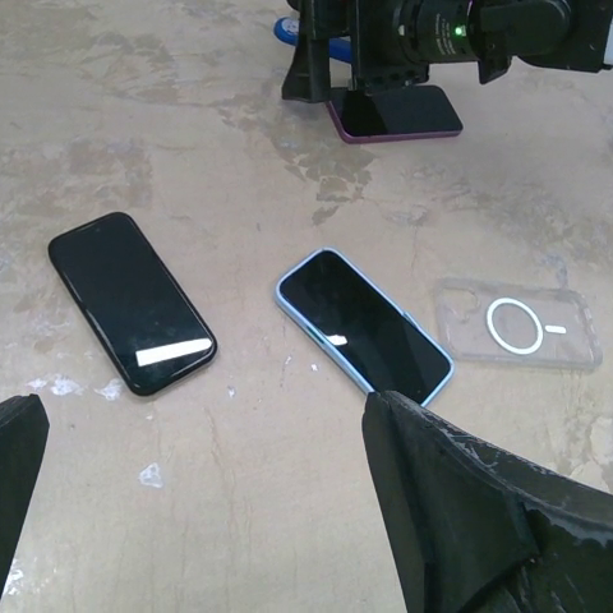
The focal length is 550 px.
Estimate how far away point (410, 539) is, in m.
0.117
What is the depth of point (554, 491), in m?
0.079
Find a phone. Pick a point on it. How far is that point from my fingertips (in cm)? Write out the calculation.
Where the fingertips would meet: pixel (206, 405), depth ≈ 14.8 cm
Phone: pixel (150, 328), depth ≈ 41.9 cm
Forward = object depth - fingertip depth = 41.9 - 14.8 = 27.1 cm
Right of the fingertips ≈ -5.7 cm
Down from the fingertips ≈ -1.2 cm
Total distance = sqrt(forward^2 + right^2 + down^2) = sqrt(27.1^2 + (-5.7)^2 + (-1.2)^2) = 27.7 cm
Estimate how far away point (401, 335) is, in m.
0.451
